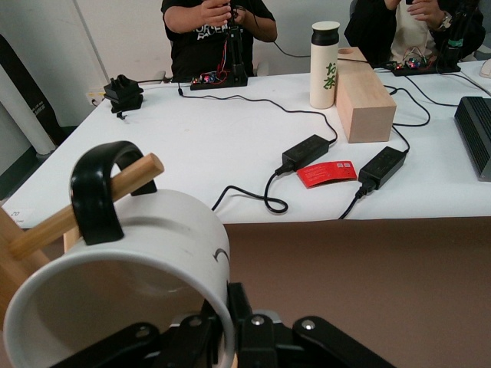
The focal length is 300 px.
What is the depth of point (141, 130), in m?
0.85
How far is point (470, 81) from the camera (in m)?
0.89
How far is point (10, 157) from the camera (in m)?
1.95
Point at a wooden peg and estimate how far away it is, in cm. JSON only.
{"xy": [138, 175], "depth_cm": 12.4}
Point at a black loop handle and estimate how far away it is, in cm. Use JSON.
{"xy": [100, 192], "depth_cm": 11.6}
